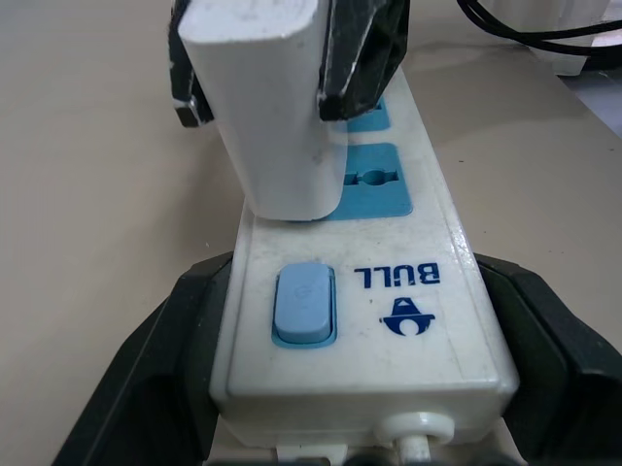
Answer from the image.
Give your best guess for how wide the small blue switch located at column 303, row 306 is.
1 cm
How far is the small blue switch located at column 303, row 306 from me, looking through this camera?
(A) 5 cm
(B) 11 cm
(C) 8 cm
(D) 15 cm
C
